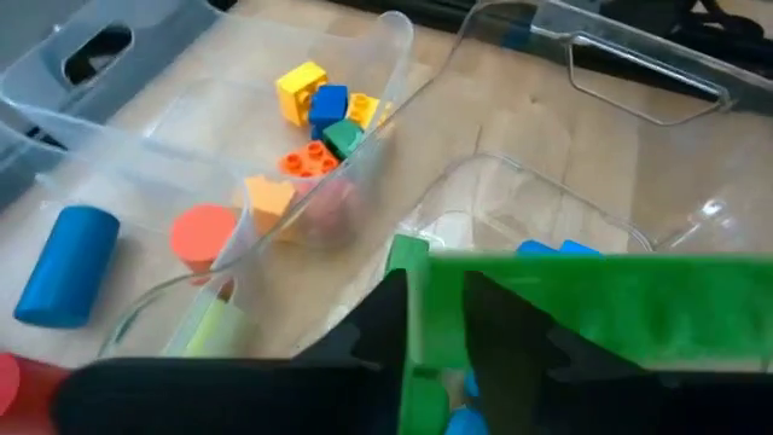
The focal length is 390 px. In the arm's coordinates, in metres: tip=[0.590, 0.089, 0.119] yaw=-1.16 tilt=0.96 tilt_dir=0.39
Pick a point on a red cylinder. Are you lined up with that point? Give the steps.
Red cylinder: pixel (30, 378)
Spot straight below the gripper: (406, 385)
Error right in the image ≈ -0.146 m
Error up in the image ≈ -0.012 m
Image right, in the arm's axes = (cos(yaw), sin(yaw)) = (cos(-1.16), sin(-1.16)) = (0.399, -0.917)
Image up, in the arm's axes = (-sin(yaw), cos(yaw)) = (0.917, 0.399)
Move = error right × image right + error up × image up = -0.146 × (0.399, -0.917) + (-0.012) × (0.917, 0.399) = (-0.069, 0.129) m
Goal = tip + move = (0.590, 0.089) + (-0.069, 0.129) = (0.521, 0.218) m
Length of the move = √((-0.069)² + 0.129²) = 0.146 m
Lined up (within 0.02 m)? 0.146 ≥ 0.02, so no
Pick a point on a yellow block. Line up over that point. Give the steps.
Yellow block: pixel (298, 83)
Spot straight below the gripper: (406, 385)
Error right in the image ≈ -0.073 m
Error up in the image ≈ 0.186 m
Image right, in the arm's axes = (cos(yaw), sin(yaw)) = (cos(-1.16), sin(-1.16)) = (0.399, -0.917)
Image up, in the arm's axes = (-sin(yaw), cos(yaw)) = (0.917, 0.399)
Move = error right × image right + error up × image up = -0.073 × (0.399, -0.917) + 0.186 × (0.917, 0.399) = (0.141, 0.141) m
Goal = tip + move = (0.590, 0.089) + (0.141, 0.141) = (0.731, 0.230) m
Length of the move = √(0.141² + 0.141²) = 0.199 m
Already lined up (within 0.02 m)? 0.199 ≥ 0.02, so no
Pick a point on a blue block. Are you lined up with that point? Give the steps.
Blue block: pixel (329, 100)
Spot straight below the gripper: (406, 385)
Error right in the image ≈ -0.050 m
Error up in the image ≈ 0.169 m
Image right, in the arm's axes = (cos(yaw), sin(yaw)) = (cos(-1.16), sin(-1.16)) = (0.399, -0.917)
Image up, in the arm's axes = (-sin(yaw), cos(yaw)) = (0.917, 0.399)
Move = error right × image right + error up × image up = -0.050 × (0.399, -0.917) + 0.169 × (0.917, 0.399) = (0.135, 0.113) m
Goal = tip + move = (0.590, 0.089) + (0.135, 0.113) = (0.725, 0.202) m
Length of the move = √(0.135² + 0.113²) = 0.176 m
Lined up (within 0.02 m)? 0.176 ≥ 0.02, so no
